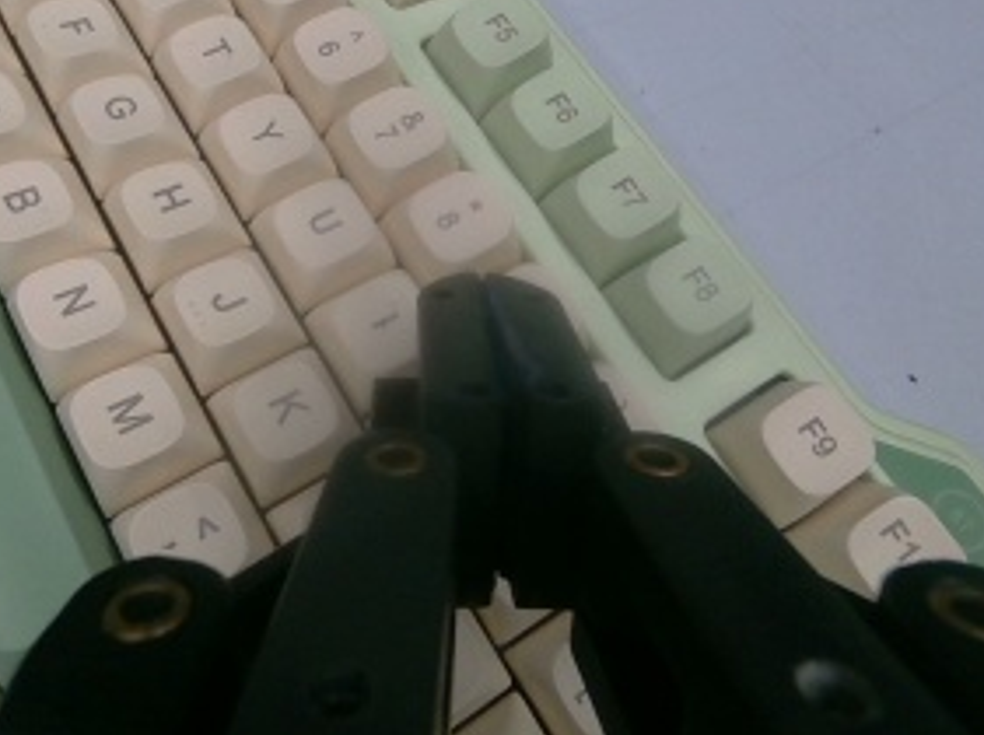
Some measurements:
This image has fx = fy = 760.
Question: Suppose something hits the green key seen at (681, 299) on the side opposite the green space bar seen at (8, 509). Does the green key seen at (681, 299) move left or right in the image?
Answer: left

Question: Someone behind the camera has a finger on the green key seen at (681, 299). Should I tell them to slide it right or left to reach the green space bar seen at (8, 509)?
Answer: left

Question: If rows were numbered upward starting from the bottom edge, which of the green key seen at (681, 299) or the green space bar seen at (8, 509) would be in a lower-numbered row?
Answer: the green space bar

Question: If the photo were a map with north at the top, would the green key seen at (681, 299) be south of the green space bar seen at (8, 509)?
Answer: no

